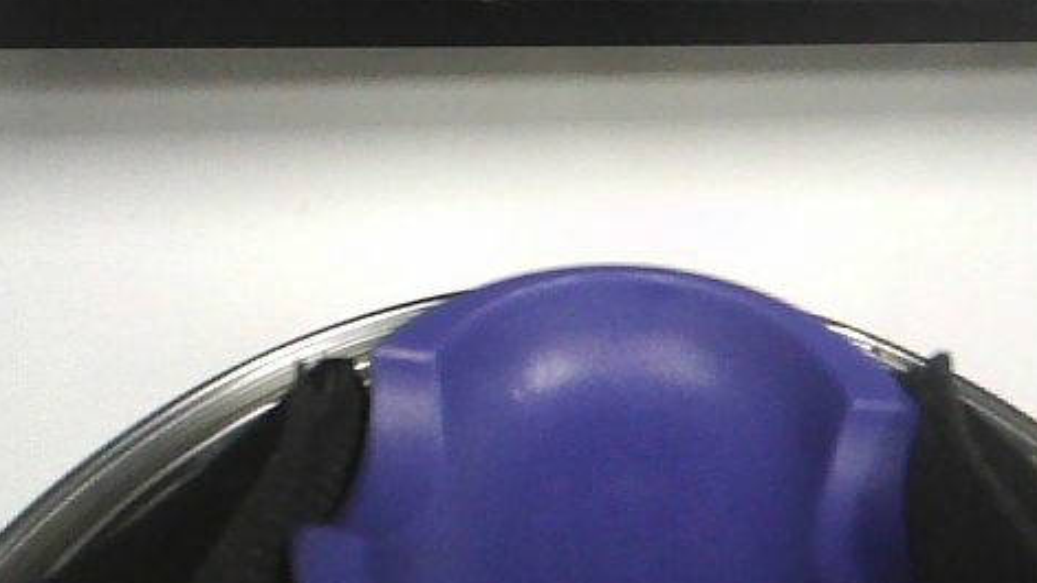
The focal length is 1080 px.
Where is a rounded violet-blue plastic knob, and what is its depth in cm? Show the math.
Pixel: (630, 489)
Edges: (353, 486), (903, 486)
Size in pixels = 903 - 353 = 550 px
Actual size ≈ 5.2 cm
Distance = focal length * actual size / size in pixels = 1080 * 5.2 / 550 = 10.2 cm
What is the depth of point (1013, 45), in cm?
48.1
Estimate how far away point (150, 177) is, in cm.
39.5
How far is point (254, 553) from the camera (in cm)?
8.1
